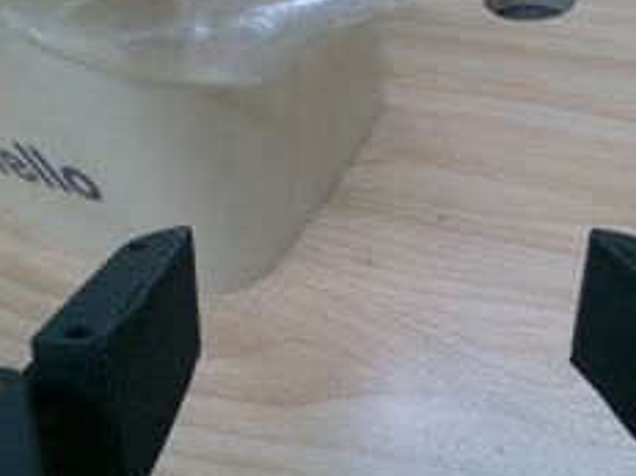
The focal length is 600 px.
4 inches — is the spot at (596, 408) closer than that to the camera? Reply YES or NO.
NO
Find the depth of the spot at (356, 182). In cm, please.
25.6
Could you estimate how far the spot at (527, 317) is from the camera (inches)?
7.9
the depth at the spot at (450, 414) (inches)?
7.2
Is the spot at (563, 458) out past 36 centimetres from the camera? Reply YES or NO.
NO
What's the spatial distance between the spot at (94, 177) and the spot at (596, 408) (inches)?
6.8
